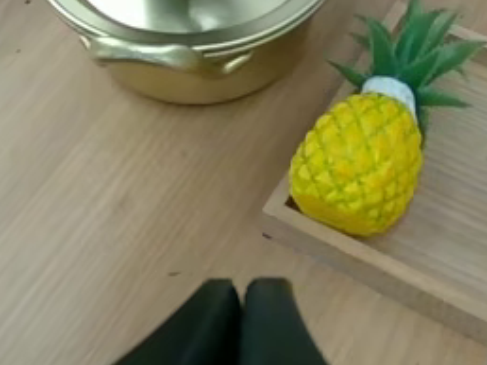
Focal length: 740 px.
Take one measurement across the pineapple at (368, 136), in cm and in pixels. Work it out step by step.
True span ≈ 11.9 cm
Endpoints: (322, 221), (439, 9)
Apparent span = sqrt((439 - 322)^2 + (221 - 9)^2) = 242 px
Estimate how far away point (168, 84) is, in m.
0.391
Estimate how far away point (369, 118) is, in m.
0.339
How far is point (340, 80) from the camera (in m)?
0.436
